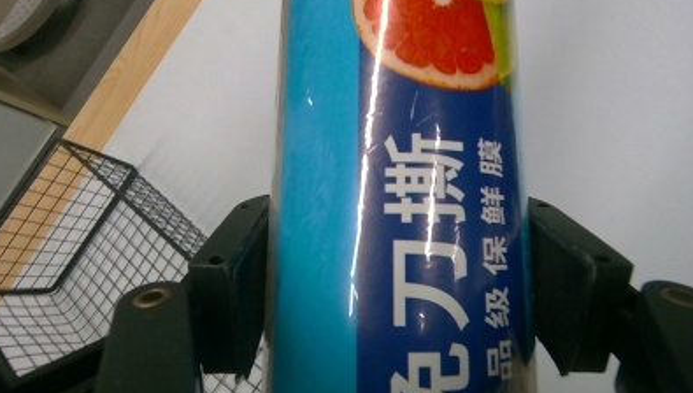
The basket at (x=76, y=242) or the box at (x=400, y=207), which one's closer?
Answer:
the box
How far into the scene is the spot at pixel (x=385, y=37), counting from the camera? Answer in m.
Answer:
0.07 meters
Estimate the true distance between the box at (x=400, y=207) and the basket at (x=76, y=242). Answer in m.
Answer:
0.41 meters
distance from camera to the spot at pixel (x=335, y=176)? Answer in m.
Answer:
0.07 meters
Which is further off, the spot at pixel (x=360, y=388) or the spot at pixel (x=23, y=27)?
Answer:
the spot at pixel (x=23, y=27)
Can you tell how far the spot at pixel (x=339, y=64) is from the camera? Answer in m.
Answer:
0.07 meters
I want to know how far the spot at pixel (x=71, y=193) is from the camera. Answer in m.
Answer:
0.39 meters
